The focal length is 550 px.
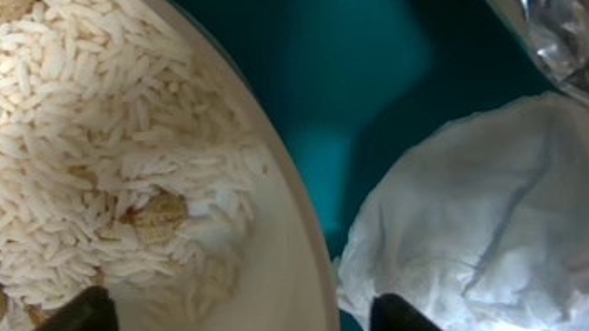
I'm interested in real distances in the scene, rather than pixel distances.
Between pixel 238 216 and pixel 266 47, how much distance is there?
3.4cm

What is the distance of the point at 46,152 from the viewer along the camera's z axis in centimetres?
10.0

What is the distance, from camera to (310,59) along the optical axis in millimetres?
104

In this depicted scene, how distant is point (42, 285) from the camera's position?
0.111m

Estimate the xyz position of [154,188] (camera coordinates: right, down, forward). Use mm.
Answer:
(-28, 4, 106)

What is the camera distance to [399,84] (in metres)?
0.105

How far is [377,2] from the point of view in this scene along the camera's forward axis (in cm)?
9.9

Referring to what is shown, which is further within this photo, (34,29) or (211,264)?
(211,264)

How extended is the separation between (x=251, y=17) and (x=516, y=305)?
0.232 ft

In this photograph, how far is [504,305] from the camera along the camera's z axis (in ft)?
0.339

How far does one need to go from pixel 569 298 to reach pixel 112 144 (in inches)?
3.22

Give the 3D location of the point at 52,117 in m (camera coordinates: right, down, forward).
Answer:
(-0.045, -0.009, 0.097)

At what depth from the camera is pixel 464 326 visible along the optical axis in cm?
10.9

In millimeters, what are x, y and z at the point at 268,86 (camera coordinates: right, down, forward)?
(-5, -16, 106)

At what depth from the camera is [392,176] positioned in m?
0.094

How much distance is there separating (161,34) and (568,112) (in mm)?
64

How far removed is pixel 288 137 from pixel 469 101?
3.5cm

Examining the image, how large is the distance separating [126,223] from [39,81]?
1.28 inches

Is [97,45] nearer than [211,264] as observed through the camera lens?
Yes

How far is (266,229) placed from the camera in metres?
0.103
